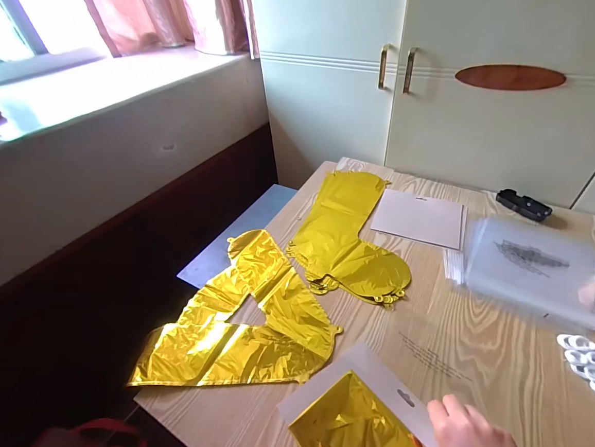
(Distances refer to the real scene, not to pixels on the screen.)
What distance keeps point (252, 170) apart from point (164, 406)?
102.6 centimetres

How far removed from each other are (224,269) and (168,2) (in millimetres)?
1380

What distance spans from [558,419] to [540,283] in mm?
247

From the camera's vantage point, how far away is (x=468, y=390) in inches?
16.93

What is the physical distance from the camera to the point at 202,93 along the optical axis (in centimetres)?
103.3

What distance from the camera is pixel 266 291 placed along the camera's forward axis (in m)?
0.581

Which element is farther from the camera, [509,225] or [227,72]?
[227,72]

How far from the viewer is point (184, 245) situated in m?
1.122

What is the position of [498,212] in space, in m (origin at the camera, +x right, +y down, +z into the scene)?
(0.492, -0.027, 0.710)

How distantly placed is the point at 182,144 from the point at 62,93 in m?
0.664

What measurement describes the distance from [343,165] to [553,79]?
505 millimetres

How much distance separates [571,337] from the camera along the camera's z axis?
1.537ft

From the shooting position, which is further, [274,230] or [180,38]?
[180,38]

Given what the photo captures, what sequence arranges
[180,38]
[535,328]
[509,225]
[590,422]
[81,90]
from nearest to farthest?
1. [590,422]
2. [535,328]
3. [509,225]
4. [81,90]
5. [180,38]

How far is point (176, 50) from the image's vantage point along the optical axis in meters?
1.436

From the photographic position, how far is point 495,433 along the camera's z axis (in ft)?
0.952

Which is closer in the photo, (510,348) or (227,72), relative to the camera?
(510,348)

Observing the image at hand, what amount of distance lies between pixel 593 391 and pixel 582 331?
10.5 centimetres

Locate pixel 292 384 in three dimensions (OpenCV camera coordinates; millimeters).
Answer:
(-8, 251, 451)

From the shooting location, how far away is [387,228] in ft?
2.272

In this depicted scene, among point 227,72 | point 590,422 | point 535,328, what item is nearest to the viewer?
point 590,422

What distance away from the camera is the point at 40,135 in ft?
2.113

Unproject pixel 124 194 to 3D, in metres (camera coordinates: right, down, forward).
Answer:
(-0.562, -0.093, 0.943)
